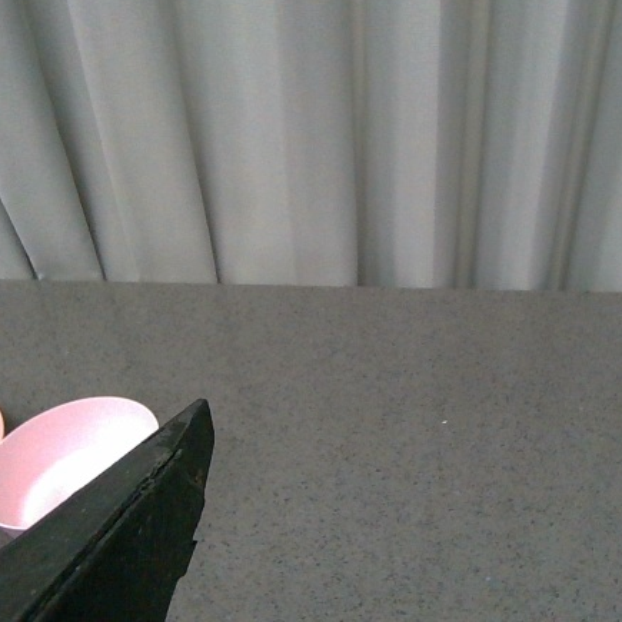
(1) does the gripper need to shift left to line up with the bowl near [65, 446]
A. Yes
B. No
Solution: A. Yes
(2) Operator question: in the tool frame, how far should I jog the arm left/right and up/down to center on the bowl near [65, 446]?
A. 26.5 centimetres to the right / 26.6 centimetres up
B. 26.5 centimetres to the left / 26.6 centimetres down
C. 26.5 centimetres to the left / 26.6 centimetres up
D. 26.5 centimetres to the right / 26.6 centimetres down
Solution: B. 26.5 centimetres to the left / 26.6 centimetres down
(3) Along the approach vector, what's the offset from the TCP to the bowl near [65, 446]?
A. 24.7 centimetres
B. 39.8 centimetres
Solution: A. 24.7 centimetres
